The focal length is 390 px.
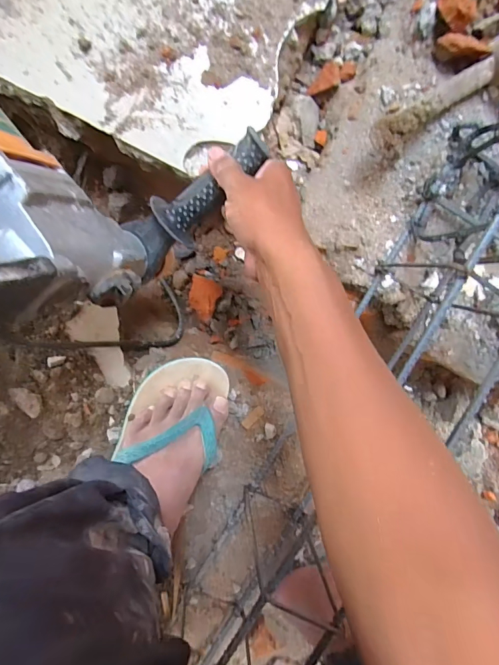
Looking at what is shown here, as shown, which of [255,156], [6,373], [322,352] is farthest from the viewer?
[6,373]

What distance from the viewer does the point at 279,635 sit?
1.887ft

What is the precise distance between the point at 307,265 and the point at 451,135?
35.2 centimetres

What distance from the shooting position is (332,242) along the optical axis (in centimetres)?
51.6

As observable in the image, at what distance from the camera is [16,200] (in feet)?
0.925

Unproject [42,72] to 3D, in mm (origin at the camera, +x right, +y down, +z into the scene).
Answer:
(-239, -300, 453)

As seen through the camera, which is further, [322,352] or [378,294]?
[378,294]

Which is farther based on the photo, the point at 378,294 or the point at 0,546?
the point at 378,294

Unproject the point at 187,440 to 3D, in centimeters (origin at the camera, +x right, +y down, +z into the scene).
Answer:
(-7.7, 13.3, 48.4)

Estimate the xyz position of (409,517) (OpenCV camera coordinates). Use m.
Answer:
(0.090, 0.104, 0.220)

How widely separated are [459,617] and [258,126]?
497 millimetres

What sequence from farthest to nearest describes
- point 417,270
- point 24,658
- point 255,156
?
point 417,270, point 255,156, point 24,658

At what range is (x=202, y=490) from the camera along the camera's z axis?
1.791 feet

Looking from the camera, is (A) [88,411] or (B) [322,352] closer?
(B) [322,352]

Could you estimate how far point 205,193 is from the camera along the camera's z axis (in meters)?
0.393

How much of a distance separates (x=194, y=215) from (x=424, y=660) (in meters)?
0.380

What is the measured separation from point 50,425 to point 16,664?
0.431 meters

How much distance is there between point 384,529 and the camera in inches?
8.83

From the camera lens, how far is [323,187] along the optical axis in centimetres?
51.6

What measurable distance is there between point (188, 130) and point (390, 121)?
0.768 feet

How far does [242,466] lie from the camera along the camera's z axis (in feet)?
1.802

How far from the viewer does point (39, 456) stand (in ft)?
1.634

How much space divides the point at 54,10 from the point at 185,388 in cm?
46.0
